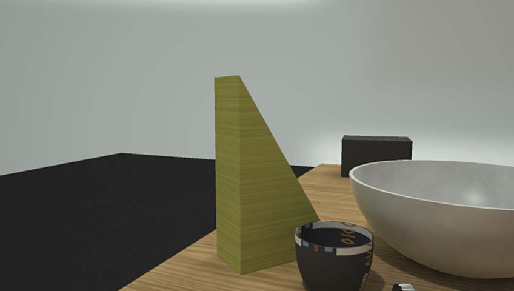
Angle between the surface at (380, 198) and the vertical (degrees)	10°
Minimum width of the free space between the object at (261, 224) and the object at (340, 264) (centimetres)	2.4 cm
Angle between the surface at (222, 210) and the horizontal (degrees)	90°
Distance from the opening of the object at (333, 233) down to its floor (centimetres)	3.8 cm
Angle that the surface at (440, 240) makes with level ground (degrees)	63°
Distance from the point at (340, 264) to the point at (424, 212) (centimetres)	6.9 cm
